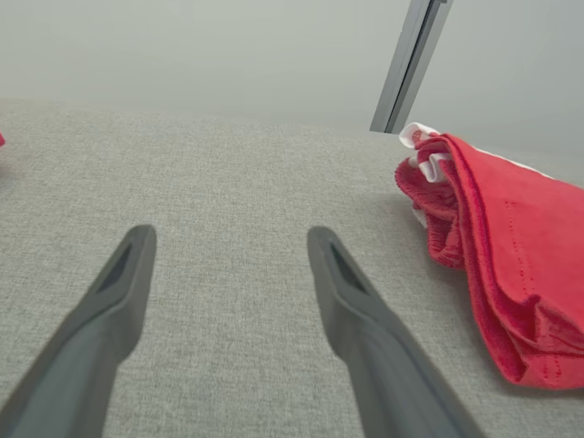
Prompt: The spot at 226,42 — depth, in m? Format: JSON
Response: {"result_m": 0.641}

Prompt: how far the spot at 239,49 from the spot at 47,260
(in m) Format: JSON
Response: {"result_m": 0.543}

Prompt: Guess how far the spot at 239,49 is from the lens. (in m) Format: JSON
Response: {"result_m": 0.651}

